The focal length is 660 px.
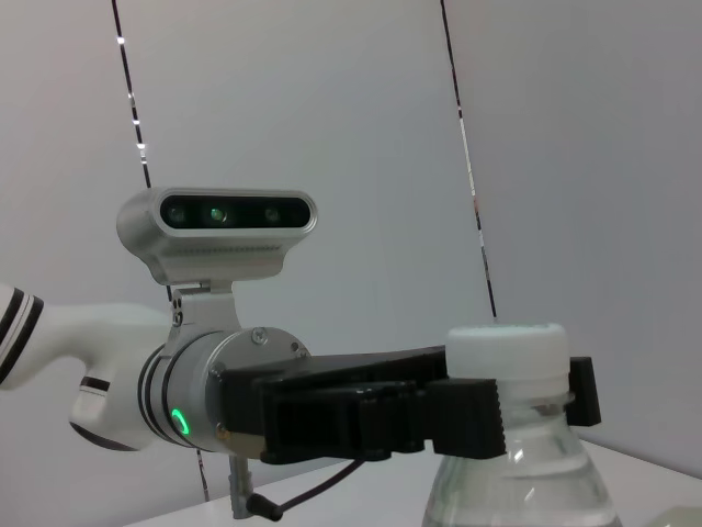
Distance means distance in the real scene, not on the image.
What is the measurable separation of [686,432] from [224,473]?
493mm

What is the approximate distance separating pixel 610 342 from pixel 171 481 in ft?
1.653

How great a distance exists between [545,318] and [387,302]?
0.198 m

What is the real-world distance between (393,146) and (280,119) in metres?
0.154

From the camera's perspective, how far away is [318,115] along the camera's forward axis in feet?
2.747

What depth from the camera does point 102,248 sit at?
74.2cm

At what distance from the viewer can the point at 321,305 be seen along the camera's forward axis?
0.830 metres

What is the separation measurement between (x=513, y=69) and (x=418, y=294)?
302mm

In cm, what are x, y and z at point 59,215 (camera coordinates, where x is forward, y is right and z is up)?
(72.8, -32.4, 5.4)

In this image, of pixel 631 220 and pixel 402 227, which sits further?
pixel 402 227

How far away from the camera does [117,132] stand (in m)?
0.750

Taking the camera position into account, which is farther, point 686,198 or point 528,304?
point 528,304

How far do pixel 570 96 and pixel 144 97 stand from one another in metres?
0.469

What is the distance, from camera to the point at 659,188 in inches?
23.47

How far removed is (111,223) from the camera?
2.446ft

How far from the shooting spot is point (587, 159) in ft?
2.242

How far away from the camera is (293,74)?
828 millimetres

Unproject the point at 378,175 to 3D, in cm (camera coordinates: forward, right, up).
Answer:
(86.4, 2.7, 11.7)

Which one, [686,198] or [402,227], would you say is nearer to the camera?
[686,198]

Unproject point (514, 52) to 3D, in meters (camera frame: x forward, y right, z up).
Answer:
(0.776, 0.182, 0.247)

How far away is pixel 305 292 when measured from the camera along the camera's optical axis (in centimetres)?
82.3
